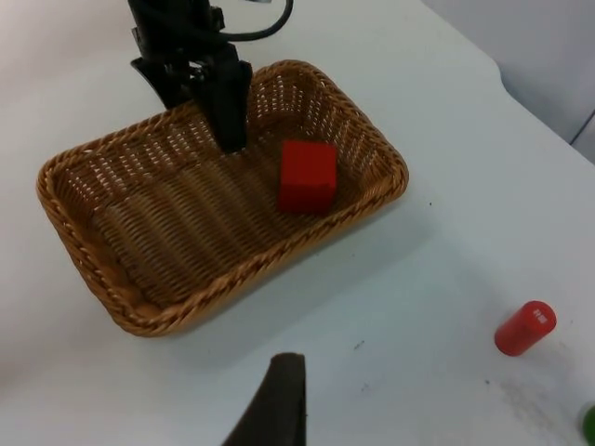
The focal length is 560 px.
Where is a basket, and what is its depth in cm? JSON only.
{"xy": [168, 223], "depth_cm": 52.7}
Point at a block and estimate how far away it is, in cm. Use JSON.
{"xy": [309, 163], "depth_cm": 50.9}
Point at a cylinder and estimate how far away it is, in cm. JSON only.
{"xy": [532, 322], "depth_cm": 45.6}
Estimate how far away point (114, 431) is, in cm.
44.1
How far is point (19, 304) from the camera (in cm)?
48.8
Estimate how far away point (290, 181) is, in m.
0.497
